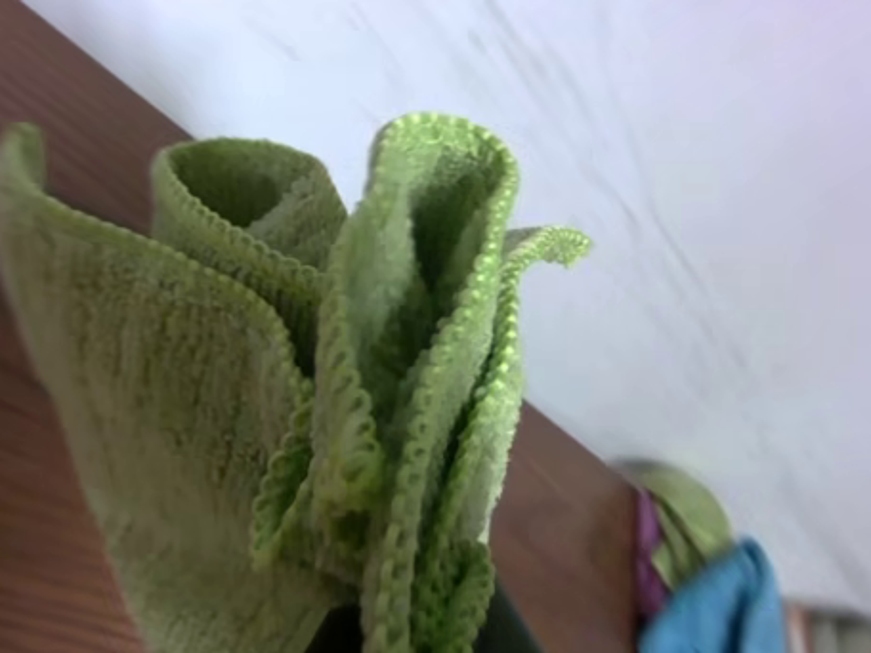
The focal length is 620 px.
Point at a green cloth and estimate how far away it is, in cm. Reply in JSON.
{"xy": [698, 533], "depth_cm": 63.1}
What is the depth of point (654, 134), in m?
0.34
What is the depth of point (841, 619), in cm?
122.8
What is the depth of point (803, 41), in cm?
29.2
